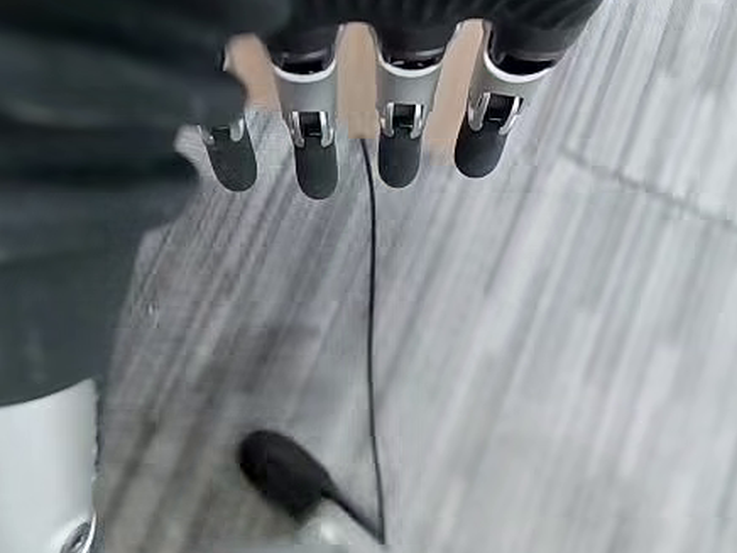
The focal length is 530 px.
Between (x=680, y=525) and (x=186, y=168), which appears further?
(x=680, y=525)

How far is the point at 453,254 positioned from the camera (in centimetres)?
64.5

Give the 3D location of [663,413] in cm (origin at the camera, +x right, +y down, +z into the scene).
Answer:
(32.7, 15.5, 64.6)

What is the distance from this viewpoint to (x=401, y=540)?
1.890 ft

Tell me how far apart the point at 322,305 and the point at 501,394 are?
0.740 feet

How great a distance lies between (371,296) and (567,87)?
1.172 feet

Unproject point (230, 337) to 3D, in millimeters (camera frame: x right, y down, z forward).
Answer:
(-156, 68, 585)

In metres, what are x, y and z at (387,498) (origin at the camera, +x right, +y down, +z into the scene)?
(0.021, 0.242, 0.582)

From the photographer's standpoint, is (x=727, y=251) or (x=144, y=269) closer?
(x=144, y=269)

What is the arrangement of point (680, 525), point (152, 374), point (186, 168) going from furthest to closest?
point (680, 525), point (152, 374), point (186, 168)

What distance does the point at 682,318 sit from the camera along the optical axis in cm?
67.0

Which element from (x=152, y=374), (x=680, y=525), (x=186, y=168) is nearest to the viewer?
(x=186, y=168)

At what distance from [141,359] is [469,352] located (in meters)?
0.371

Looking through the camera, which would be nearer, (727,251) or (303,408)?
(303,408)

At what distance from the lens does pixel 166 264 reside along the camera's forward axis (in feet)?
1.928

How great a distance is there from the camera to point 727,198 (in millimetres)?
705

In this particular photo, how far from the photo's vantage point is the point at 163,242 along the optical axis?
592 millimetres

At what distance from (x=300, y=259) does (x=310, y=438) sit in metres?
0.203

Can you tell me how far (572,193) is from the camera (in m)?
0.680

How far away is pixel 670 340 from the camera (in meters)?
0.663

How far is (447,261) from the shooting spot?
642 millimetres

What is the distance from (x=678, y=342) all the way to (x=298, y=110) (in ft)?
2.091

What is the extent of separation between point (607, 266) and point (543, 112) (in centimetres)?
20.1
